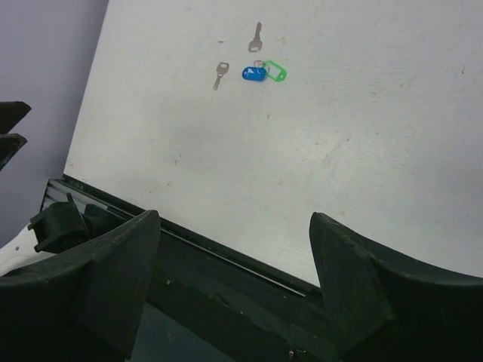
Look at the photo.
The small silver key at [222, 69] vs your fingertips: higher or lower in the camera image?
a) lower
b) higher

b

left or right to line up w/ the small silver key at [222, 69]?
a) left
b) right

a

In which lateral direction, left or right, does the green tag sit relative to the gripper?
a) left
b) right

b

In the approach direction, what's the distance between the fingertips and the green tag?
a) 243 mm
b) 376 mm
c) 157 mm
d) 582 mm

b

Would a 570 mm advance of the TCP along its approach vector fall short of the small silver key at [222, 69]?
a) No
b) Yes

a

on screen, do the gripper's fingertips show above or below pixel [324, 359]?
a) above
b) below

a

